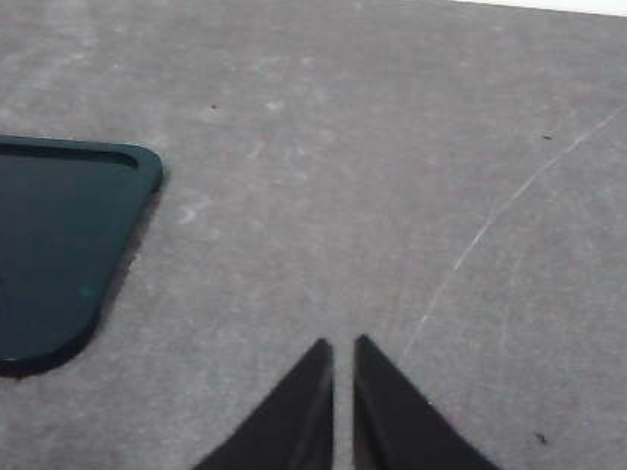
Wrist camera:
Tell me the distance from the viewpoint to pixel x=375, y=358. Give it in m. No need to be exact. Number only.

0.11

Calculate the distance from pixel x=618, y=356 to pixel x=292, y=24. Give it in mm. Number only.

406

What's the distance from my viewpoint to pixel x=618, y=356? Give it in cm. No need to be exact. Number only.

29

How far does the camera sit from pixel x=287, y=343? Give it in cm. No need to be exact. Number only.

28

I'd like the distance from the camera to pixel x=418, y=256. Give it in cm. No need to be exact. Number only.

34

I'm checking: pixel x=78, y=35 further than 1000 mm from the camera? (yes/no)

no

